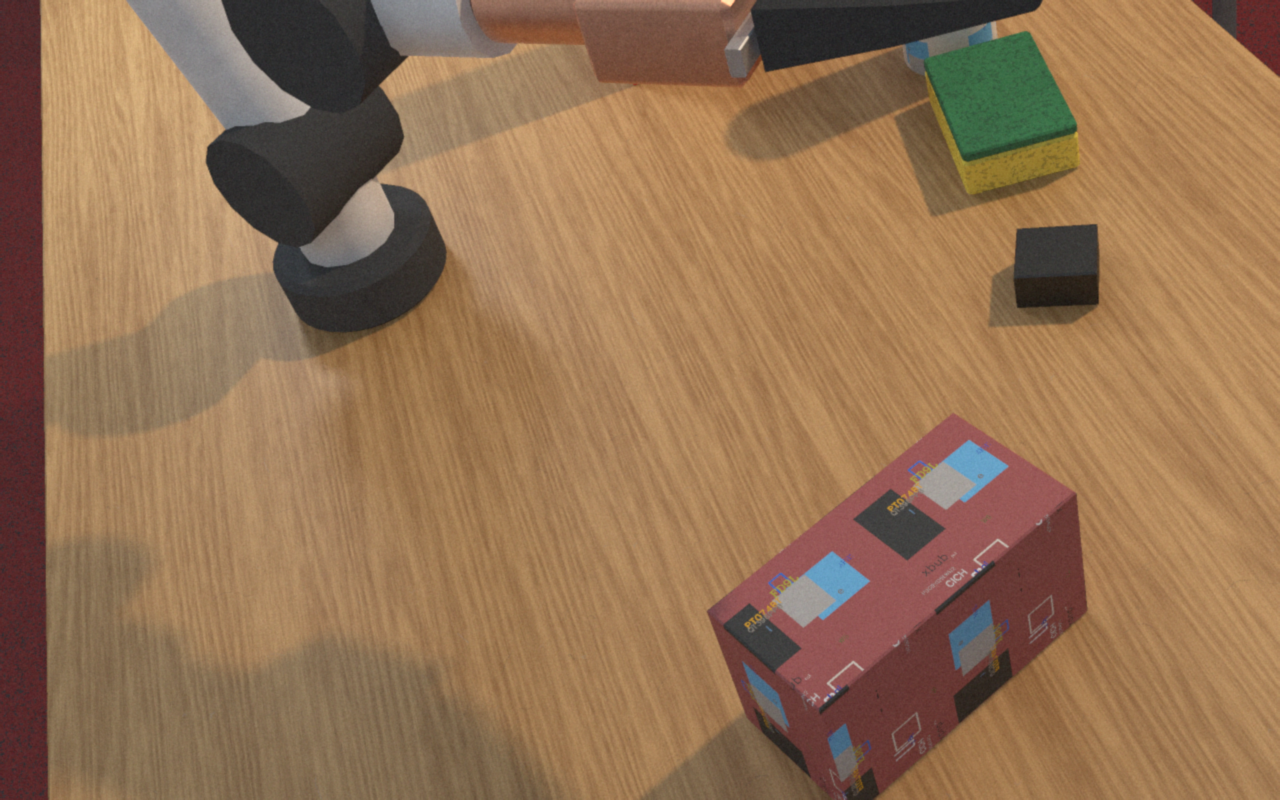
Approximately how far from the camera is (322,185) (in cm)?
81.3

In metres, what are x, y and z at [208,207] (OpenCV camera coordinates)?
(-0.272, -0.121, 1.005)

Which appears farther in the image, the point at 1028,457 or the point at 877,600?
the point at 1028,457

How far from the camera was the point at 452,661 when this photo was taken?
0.706 m

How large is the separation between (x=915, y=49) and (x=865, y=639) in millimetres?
437

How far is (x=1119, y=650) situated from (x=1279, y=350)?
175mm

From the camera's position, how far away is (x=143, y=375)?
2.964 feet

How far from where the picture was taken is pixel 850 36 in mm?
527

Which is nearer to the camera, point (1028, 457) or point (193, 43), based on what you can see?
point (1028, 457)

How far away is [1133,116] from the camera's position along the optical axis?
0.841 metres

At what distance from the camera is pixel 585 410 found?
79.3 cm

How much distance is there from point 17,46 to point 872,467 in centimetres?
263.2

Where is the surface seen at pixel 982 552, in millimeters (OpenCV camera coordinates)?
(125, 55, 580)

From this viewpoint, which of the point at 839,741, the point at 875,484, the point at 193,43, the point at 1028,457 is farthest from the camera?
the point at 193,43

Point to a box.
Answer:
(904, 608)

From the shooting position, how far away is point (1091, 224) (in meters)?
0.762

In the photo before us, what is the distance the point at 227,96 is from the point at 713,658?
14.80 inches

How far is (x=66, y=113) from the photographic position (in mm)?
1134
